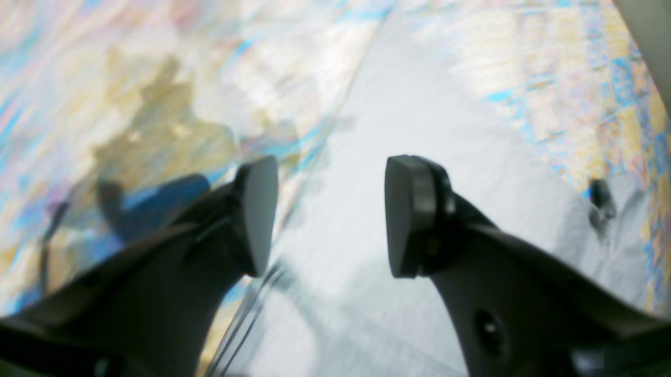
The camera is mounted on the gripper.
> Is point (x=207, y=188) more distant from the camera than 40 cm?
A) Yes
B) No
B
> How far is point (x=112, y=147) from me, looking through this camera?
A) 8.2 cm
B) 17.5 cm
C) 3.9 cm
B
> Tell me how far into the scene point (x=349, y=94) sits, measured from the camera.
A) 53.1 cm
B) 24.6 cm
B
